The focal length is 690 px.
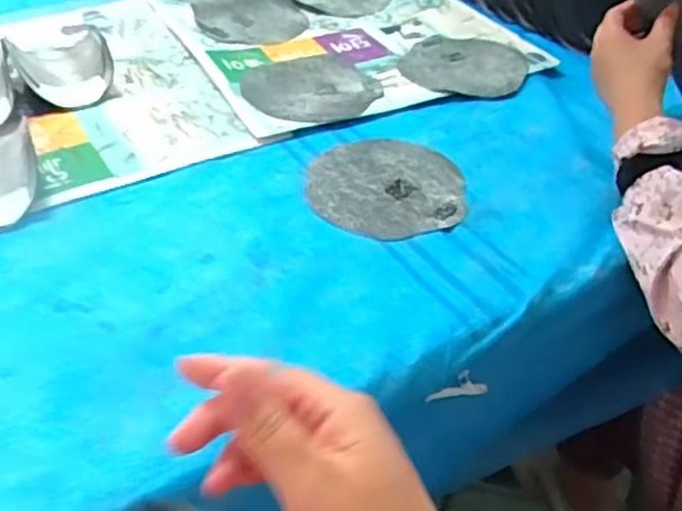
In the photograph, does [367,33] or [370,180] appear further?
[367,33]

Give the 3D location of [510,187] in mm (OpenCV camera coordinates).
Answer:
(158, -64, 642)

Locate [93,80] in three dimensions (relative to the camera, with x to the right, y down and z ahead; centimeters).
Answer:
(-26.6, -18.8, 74.0)

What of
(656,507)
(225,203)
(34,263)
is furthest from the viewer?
(656,507)

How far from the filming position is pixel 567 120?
71.6 cm

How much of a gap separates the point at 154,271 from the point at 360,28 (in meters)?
0.499

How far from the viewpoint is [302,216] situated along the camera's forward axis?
59.9 centimetres

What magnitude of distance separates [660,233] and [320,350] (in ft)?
0.922

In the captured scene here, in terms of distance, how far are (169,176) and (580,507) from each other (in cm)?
73.6

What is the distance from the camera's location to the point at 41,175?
62.3 centimetres

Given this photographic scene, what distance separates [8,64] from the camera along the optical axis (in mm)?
712

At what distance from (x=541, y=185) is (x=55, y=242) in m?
0.432

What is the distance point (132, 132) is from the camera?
69.1cm

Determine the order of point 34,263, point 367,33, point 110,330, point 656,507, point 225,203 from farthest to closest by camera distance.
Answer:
point 367,33 > point 656,507 > point 225,203 > point 34,263 > point 110,330

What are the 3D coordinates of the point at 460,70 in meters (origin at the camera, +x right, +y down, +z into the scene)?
(0.137, -0.211, 0.785)

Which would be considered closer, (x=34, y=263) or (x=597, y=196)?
(x=34, y=263)

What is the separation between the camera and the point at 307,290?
53.1cm

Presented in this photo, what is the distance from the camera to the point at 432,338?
1.636ft

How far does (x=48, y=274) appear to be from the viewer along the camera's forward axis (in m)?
0.533

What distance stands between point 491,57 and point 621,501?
0.589 meters

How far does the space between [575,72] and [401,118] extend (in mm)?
225

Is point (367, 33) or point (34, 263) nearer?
point (34, 263)

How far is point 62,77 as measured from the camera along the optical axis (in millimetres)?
737
